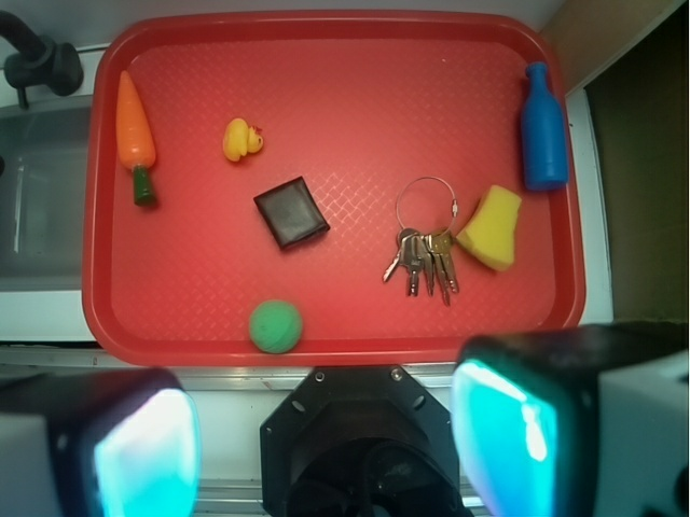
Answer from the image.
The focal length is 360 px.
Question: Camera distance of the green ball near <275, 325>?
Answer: Close to 268mm.

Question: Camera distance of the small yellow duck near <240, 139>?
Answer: Close to 290mm.

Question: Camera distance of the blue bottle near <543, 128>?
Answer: Close to 293mm.

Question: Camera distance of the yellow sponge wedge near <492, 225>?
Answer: Close to 293mm.

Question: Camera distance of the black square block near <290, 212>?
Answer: Close to 278mm.

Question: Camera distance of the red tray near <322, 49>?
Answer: Close to 318mm.

